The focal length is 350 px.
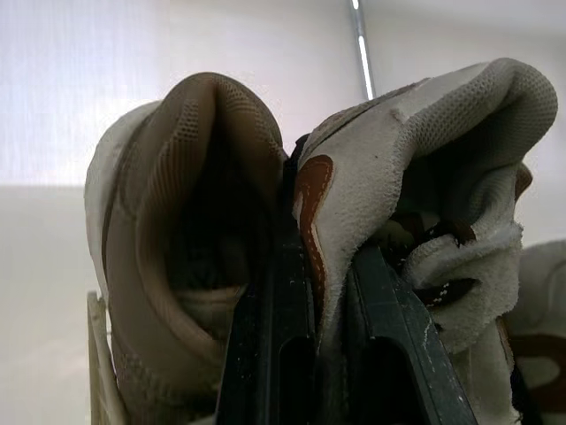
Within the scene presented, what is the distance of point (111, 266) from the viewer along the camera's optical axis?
9.5 cm

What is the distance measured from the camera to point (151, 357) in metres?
0.090

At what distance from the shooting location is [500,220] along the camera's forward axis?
0.079m

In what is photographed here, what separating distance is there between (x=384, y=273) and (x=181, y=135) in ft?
0.180

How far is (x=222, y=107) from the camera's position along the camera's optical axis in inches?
3.54

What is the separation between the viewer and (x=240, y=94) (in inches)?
3.60

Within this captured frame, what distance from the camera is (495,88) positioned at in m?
0.075

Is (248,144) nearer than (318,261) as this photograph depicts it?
No

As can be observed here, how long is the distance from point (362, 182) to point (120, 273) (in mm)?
66

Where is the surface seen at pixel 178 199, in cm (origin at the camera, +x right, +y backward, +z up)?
(-2.7, -8.8, 0.3)

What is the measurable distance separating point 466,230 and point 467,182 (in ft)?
0.068

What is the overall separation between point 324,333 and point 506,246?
0.144ft

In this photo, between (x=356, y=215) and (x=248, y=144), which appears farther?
(x=248, y=144)

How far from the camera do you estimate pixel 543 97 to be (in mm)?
79

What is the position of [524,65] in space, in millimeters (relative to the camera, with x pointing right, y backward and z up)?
(55, -78, 33)

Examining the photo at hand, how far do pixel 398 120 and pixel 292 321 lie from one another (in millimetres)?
48

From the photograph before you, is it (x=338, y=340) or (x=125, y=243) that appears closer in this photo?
(x=338, y=340)

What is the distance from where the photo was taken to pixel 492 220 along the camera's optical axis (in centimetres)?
7.9

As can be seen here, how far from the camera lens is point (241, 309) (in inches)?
2.62

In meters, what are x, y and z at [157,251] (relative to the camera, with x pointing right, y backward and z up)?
(-0.032, -0.087, -0.010)

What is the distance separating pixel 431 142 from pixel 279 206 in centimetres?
4.5
